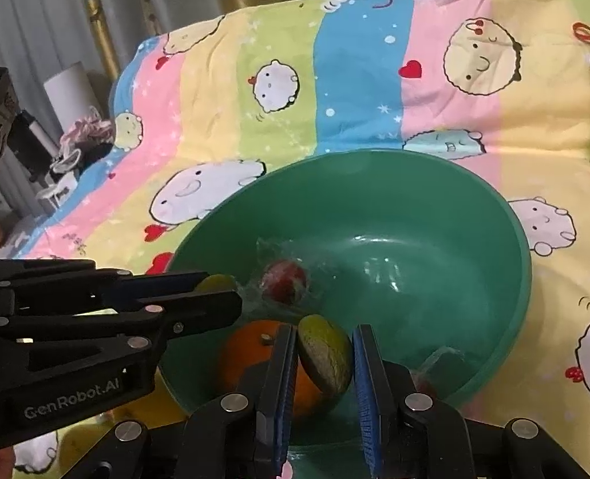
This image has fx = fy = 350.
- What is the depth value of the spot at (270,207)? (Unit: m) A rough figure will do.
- roughly 0.27 m
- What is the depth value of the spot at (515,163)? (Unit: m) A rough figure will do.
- roughly 0.33 m
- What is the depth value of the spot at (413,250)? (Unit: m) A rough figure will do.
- roughly 0.25 m
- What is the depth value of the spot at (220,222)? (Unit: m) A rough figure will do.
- roughly 0.25 m
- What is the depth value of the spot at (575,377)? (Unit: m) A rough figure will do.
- roughly 0.15 m
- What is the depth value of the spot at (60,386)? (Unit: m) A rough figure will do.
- roughly 0.07 m
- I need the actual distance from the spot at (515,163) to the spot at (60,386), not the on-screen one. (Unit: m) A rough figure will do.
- roughly 0.42 m
